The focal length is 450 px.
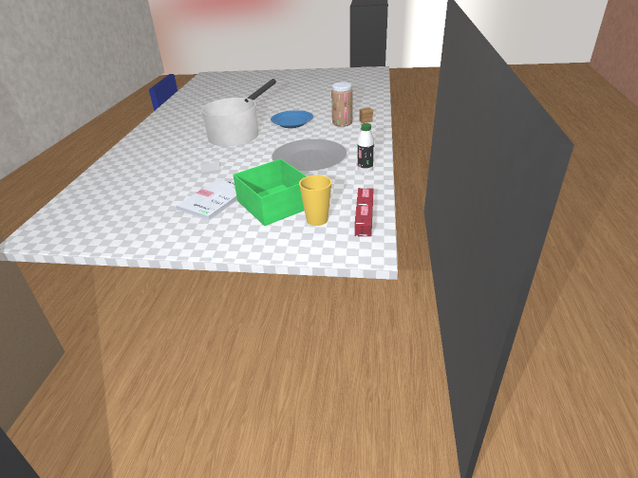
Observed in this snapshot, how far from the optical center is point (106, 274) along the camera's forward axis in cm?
247.6

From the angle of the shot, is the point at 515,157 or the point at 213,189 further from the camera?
the point at 213,189

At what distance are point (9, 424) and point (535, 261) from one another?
1949 mm

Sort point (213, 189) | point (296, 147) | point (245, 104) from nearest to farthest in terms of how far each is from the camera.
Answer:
point (213, 189), point (296, 147), point (245, 104)

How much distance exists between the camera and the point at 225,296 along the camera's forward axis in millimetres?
2293

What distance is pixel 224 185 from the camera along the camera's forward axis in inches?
52.95

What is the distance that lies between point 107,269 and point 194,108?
1.132 meters

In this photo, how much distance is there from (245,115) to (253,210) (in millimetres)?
524

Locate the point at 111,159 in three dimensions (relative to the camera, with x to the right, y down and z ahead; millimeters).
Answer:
(-747, -286, 1575)

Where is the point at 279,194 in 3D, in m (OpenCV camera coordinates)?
(-0.104, -0.115, 1.160)

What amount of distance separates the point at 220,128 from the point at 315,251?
742 millimetres

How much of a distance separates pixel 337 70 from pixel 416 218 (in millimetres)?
1017

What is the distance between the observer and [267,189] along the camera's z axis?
1.335 meters

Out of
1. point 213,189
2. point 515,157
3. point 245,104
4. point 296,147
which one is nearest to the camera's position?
point 515,157

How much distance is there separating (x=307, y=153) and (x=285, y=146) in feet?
0.273

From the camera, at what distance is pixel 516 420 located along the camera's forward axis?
1691 mm

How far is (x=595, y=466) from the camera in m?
1.550

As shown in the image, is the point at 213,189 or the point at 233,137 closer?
the point at 213,189

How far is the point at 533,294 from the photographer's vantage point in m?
2.231

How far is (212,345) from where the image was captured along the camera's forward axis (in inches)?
79.72

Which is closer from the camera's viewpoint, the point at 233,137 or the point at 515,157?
the point at 515,157

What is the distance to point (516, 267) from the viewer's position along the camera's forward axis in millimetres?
1018

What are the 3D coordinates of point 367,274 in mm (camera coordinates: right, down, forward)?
(110, 81, 1032)
